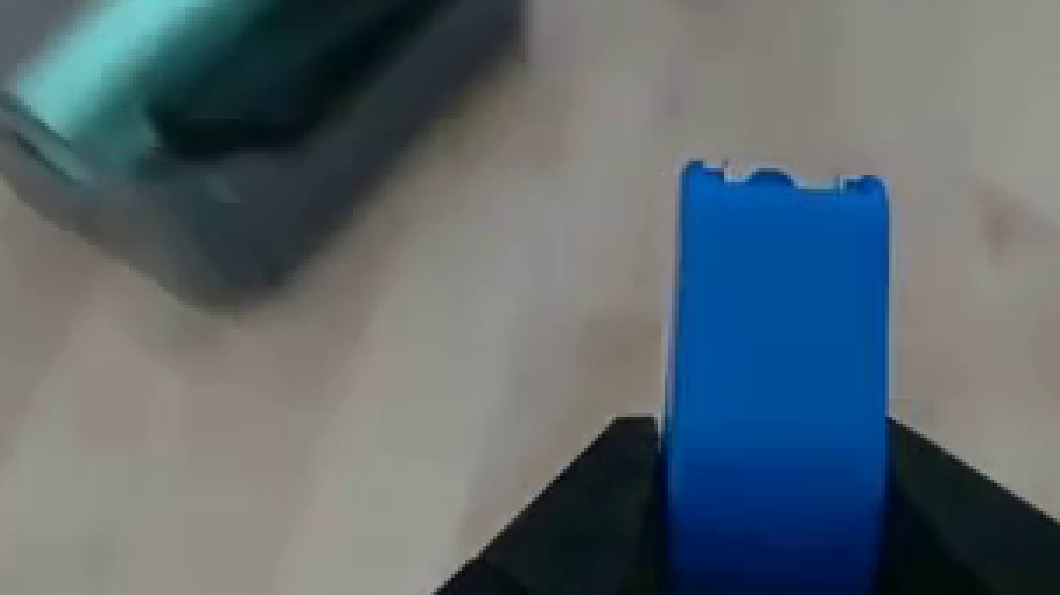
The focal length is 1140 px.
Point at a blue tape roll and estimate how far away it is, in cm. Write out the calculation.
Location: (778, 397)
Edges: (669, 397), (886, 397)
Apparent size = 886 - 669 = 217 px
True size: about 1.7 cm
Distance from the camera = focal length * true size / apparent size = 1140 * 1.7 / 217 = 8.9 cm
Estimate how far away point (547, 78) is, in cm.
43.9
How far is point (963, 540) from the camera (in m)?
0.078
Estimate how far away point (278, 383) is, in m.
0.359
